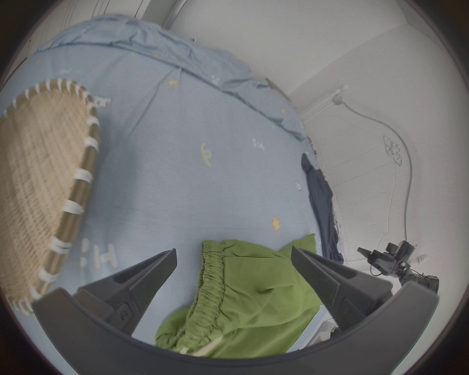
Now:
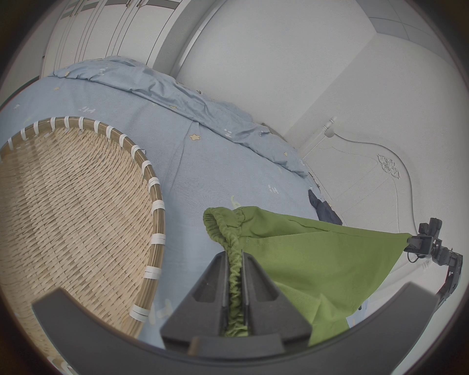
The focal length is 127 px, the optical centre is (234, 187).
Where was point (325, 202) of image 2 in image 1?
[319, 170]
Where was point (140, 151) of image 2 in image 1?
[89, 96]
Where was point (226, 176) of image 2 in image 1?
[201, 123]
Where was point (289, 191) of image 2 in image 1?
[279, 150]
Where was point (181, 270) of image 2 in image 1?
[128, 216]
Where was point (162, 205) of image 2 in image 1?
[92, 143]
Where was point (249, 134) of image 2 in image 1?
[241, 84]
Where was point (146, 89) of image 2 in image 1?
[127, 40]
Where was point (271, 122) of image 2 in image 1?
[276, 79]
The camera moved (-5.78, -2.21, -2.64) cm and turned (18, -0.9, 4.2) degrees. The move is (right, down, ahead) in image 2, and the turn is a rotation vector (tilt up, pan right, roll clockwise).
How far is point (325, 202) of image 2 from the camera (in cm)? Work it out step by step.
Same point in image 1: (319, 170)
Lens distortion: too large to triangulate
Depth: about 81.3 cm
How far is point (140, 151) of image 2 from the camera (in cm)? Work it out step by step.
Same point in image 1: (89, 96)
Lens distortion: too large to triangulate
Depth: about 12.2 cm
